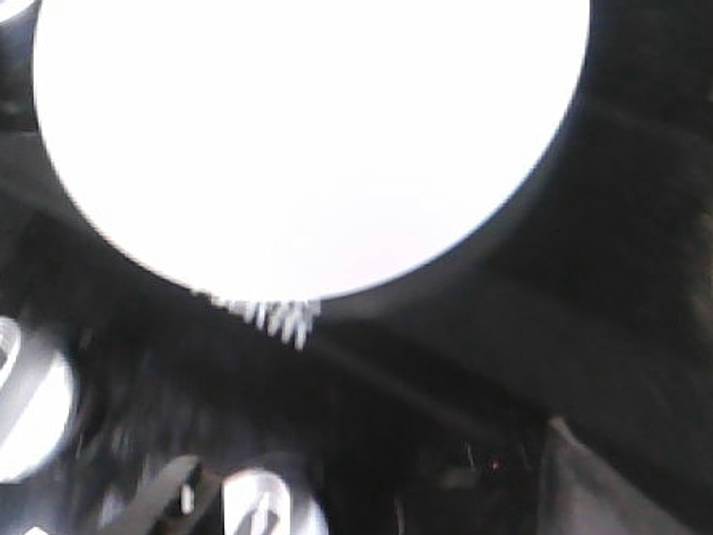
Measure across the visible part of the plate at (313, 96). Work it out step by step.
True size ≈ 17.0 cm
Edge pixels: (39, 121), (563, 121)
Apparent size = 563 − 39 = 524 px
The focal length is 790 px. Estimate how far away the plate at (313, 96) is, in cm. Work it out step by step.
Depth = focal length × true size / apparent size = 790 × 17.0 / 524 = 25.6 cm
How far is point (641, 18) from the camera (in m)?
0.257
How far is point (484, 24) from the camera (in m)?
0.259
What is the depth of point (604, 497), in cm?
9.4
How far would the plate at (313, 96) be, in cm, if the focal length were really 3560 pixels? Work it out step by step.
Depth = focal length × true size / apparent size = 3560 × 17.0 / 524 = 115.5 cm
